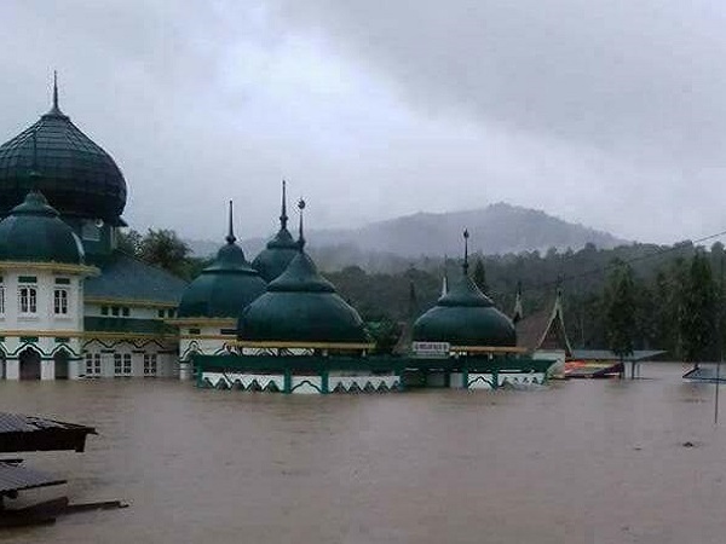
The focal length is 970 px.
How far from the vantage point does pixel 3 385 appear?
39.6 m

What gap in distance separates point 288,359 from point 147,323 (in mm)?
16295

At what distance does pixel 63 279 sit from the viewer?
46197 mm

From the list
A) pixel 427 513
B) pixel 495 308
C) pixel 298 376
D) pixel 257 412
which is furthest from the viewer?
pixel 495 308

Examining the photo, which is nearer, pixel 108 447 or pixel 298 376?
pixel 108 447

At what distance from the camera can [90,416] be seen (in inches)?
993

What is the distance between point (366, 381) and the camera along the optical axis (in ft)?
122

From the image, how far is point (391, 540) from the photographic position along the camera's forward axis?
11.3 metres

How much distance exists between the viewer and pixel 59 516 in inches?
479

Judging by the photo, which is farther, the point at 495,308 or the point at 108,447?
the point at 495,308

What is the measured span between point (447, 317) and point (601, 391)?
7442 millimetres

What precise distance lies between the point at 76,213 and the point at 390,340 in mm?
18697

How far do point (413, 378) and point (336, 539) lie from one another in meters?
31.9

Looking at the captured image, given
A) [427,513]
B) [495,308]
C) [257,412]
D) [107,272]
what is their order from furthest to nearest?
[107,272] > [495,308] > [257,412] > [427,513]

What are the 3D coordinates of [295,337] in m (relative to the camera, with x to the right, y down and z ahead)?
(-2.54, 2.50, 36.77)

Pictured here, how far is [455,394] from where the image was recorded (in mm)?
36576

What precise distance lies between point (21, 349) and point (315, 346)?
16.5m

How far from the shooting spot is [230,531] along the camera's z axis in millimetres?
11611

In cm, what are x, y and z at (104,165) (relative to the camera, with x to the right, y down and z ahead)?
(-1448, -600, 5445)

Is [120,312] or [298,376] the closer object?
[298,376]

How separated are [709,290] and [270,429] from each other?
43.1 metres

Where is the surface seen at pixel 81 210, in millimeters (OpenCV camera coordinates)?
(-15407, -3345, 53193)

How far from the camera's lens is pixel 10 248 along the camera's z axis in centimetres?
4453
